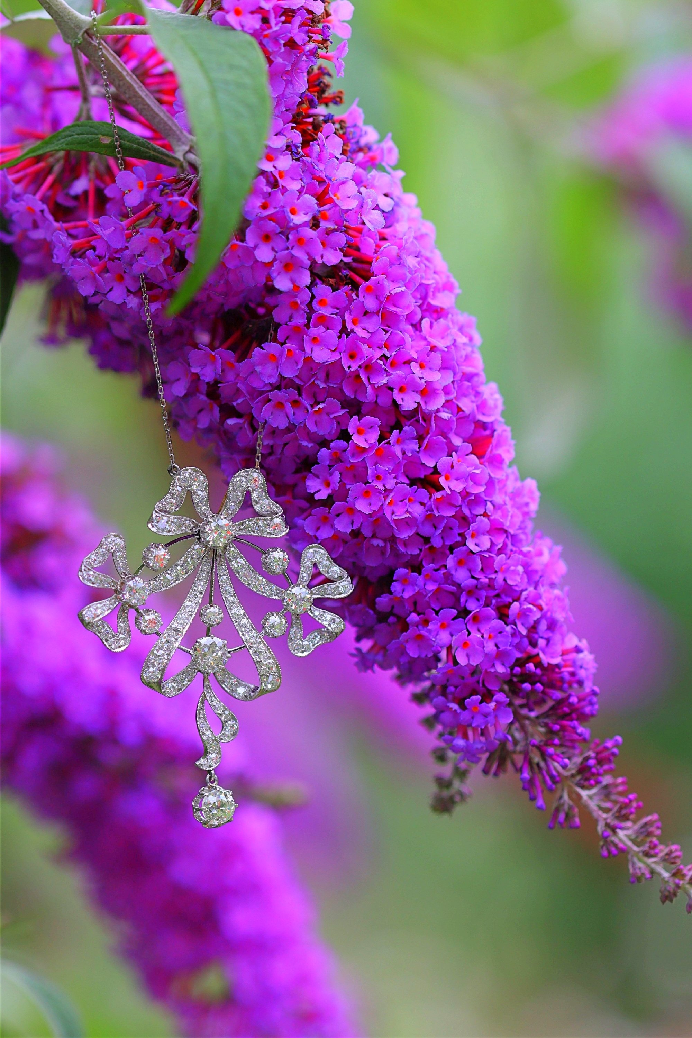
Q1. Not the length, the width: how wide is the diamond pendant?
A. 17 mm B. 50 mm C. 25 mm D. 35 mm
A1. B

Q2. How far is the silver necklace chain at (141, 277) from me, looking through this camera?
A. 156 mm B. 231 mm C. 510 mm D. 344 mm
A2. B

Q3. Between the diamond pendant at (213, 604) and the green leaf at (216, 124), how far is it?
A. 90 mm B. 134 mm
A3. A

